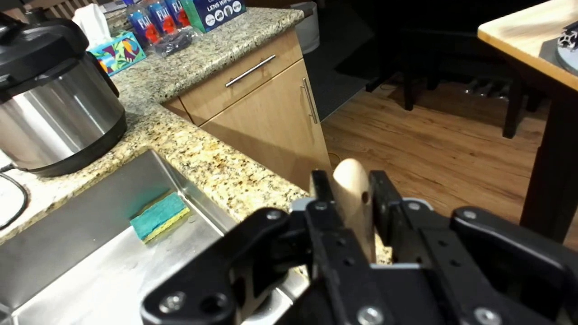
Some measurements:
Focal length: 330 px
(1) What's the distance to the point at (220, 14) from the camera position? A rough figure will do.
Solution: About 115 cm from the camera.
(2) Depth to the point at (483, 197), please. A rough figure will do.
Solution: It's 134 cm away.
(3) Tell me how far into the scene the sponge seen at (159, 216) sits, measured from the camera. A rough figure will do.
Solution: About 71 cm from the camera.
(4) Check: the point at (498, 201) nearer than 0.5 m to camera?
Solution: no
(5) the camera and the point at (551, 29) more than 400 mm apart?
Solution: yes
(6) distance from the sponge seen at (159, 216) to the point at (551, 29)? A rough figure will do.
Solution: My estimate is 82 cm.
